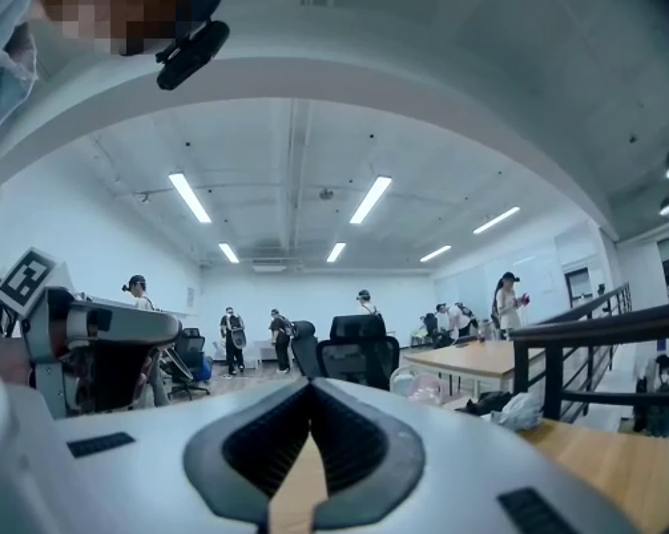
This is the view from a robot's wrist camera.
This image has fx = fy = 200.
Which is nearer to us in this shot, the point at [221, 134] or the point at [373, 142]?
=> the point at [221, 134]
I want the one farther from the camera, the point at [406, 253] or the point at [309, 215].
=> the point at [406, 253]
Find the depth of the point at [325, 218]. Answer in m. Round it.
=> 4.8 metres
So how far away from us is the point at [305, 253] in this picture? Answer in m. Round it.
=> 5.8 metres
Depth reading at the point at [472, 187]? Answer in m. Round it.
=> 4.0 metres
